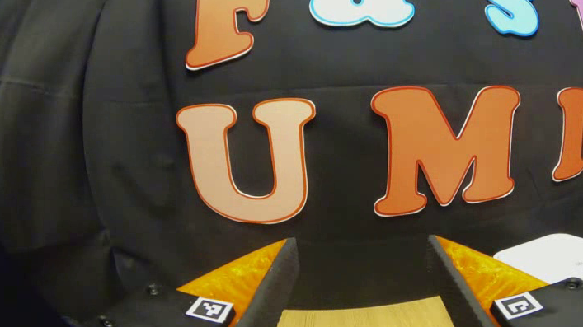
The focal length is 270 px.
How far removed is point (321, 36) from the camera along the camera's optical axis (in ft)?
1.65

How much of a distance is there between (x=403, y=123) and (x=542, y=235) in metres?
0.55

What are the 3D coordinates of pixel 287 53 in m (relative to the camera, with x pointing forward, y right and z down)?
(0.521, -0.019, -0.264)

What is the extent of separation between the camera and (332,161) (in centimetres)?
54.4

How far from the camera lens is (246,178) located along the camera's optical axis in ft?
1.90

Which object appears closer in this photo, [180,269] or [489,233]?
[489,233]

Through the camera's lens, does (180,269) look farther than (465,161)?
Yes

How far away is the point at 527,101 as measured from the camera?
1.376 feet

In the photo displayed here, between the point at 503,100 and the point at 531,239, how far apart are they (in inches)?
17.70

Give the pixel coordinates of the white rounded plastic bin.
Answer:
(558, 259)

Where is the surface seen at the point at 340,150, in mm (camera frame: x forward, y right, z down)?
(536, 101, -30)

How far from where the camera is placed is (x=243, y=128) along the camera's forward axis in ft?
1.84

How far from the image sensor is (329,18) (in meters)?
0.49

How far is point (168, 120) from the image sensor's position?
0.59 m

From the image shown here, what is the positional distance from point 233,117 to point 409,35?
0.43 meters

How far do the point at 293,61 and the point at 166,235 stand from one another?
1.898 feet

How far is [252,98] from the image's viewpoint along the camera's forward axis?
549 mm
